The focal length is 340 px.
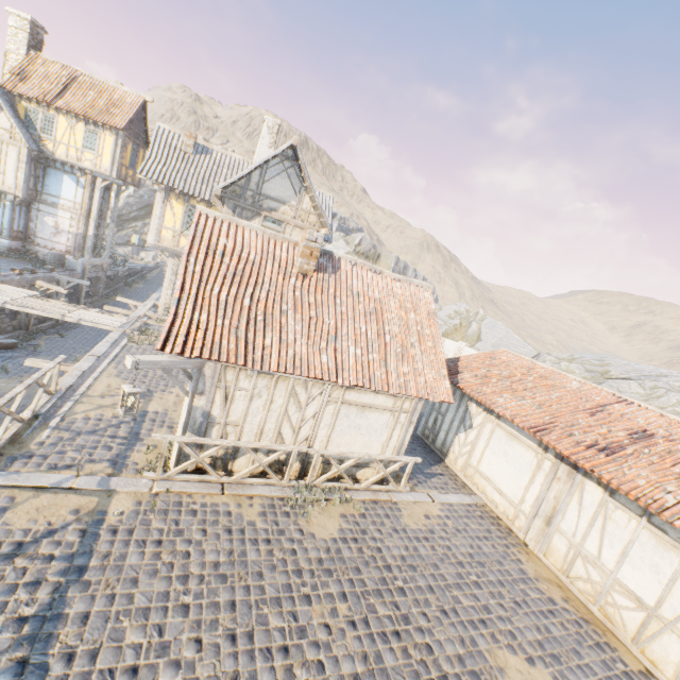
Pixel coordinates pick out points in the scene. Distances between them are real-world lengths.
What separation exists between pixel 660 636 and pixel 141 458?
37.6 ft

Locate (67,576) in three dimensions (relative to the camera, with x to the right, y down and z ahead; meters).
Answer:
(-4.11, 3.57, 5.13)

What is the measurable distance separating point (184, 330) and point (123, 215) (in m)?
57.5

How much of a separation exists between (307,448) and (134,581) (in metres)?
4.06

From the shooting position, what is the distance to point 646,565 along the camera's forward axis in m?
7.08

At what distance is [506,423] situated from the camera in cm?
1084

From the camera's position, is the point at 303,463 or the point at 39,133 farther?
the point at 39,133

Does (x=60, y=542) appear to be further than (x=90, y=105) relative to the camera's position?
No

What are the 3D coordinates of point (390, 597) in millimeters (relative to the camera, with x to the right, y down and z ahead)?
(964, 4920, 6492)

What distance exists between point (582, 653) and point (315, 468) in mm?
6394

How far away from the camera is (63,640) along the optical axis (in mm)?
4398

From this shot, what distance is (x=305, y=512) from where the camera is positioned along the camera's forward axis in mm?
7988

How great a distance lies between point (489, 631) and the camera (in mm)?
6441

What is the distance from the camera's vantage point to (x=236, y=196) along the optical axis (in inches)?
559

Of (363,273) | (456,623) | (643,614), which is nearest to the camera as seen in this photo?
(456,623)

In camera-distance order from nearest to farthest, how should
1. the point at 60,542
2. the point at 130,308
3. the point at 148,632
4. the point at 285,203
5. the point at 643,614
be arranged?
the point at 148,632, the point at 60,542, the point at 643,614, the point at 285,203, the point at 130,308

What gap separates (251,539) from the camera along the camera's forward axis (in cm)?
680

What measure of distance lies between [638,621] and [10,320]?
89.9 feet

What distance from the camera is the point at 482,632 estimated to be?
6.38 metres

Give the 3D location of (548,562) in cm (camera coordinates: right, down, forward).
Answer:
(538, 573, 876)

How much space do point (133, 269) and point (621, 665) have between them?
126ft

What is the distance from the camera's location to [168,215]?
57.3 feet
